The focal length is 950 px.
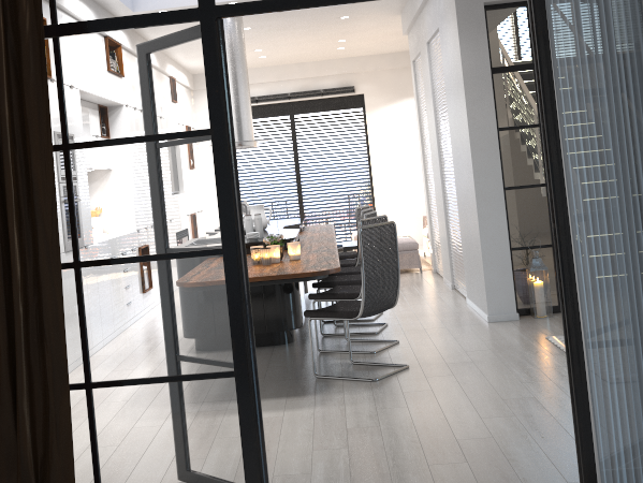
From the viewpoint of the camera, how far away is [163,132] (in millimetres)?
4030

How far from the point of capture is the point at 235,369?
13.4 ft

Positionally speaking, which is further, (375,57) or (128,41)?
(375,57)

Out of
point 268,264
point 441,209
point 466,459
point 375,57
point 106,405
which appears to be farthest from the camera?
point 375,57

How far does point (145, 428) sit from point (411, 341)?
3857 millimetres

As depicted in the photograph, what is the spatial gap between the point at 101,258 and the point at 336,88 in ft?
41.3

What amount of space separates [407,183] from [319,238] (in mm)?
7899

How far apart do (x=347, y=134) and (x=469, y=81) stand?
8.60 meters

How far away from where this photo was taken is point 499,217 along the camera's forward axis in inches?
324

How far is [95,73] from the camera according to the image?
4014 millimetres

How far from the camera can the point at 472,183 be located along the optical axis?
27.2ft

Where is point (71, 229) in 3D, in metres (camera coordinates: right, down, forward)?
(-1.08, -0.05, 4.06)

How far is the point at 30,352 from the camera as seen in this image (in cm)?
375

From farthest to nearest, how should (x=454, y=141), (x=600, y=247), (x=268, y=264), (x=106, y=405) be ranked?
(x=454, y=141) > (x=268, y=264) > (x=106, y=405) > (x=600, y=247)

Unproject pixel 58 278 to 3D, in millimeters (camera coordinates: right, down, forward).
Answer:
(-1023, 146, 3660)

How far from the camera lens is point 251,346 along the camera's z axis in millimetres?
4074

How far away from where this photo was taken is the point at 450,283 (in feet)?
35.0

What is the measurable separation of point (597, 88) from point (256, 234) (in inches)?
183

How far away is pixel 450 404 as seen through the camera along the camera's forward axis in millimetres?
5652

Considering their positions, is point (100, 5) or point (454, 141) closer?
point (100, 5)

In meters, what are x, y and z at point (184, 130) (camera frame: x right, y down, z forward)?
(-0.59, -0.48, 4.03)

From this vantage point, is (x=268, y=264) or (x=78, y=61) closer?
(x=78, y=61)

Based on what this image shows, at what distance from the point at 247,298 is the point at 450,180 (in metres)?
6.15
